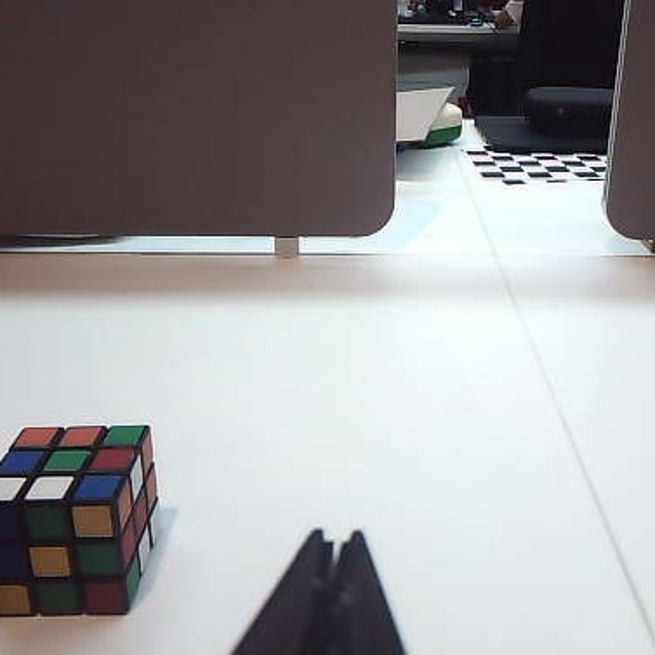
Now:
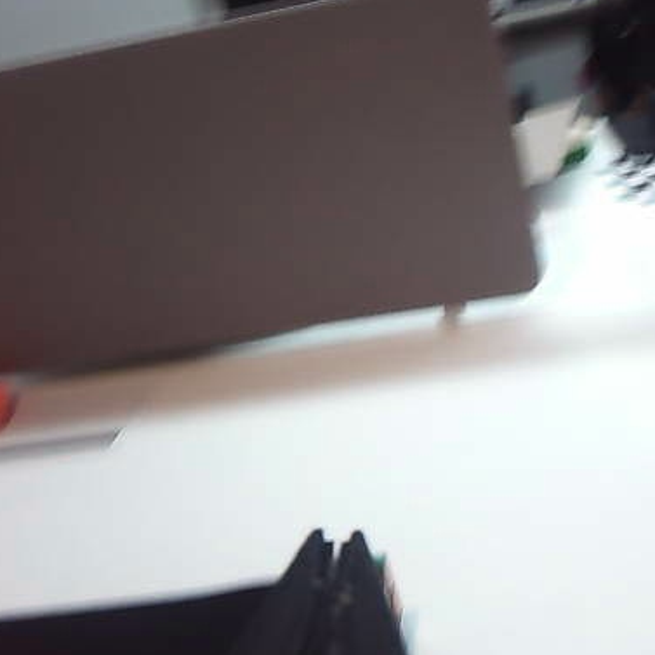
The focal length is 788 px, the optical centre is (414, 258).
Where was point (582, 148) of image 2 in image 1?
[452, 128]
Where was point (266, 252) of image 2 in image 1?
[85, 134]
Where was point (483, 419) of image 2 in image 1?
[300, 340]
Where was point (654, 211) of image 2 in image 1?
[506, 192]
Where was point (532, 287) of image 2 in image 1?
[375, 232]
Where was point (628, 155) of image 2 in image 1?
[487, 151]
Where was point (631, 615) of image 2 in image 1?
[424, 531]
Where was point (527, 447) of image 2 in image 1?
[342, 369]
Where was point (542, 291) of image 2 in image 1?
[387, 239]
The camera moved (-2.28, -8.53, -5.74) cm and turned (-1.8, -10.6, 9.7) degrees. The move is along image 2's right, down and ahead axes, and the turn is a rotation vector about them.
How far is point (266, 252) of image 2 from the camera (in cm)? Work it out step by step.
Same point in image 1: (85, 134)
Lens distortion: small
Without the rotation = (85, 134) rotated by (1.8, 10.6, -9.7) degrees = (227, 159)
Shift in y = 159 - 252 = -93 px
Pixels from centre = 159 - 258 = -99 px
Depth = (focal length * move down - pixels from centre * move ahead) / shift = (788 * (-8.53) - (-99) * (-5.74)) / (-93) = (-6721.64 - 568.26) / (-93) = -7289.9 / (-93) = 78.4 cm
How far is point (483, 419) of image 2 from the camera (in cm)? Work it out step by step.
Same point in image 1: (300, 340)
Lens distortion: small
Without the rotation = (300, 340) rotated by (1.8, 10.6, -9.7) degrees = (459, 320)
Shift in y = 320 - 419 = -99 px
Pixels from centre = 320 - 258 = 62 px
Depth = (focal length * move down - pixels from centre * move ahead) / shift = (788 * (-8.53) - 62 * (-5.74)) / (-99) = (-6721.64 - (-355.88)) / (-99) = -6365.76 / (-99) = 64.3 cm
